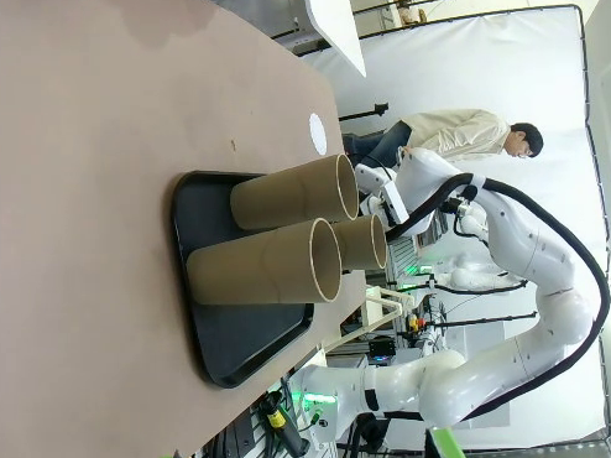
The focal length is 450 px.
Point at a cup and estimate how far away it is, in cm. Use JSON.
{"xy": [313, 190], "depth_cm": 51.8}
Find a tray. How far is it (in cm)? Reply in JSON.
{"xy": [239, 338], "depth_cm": 57.5}
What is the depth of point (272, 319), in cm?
67.9
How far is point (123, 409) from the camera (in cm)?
36.5
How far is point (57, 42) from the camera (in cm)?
30.6
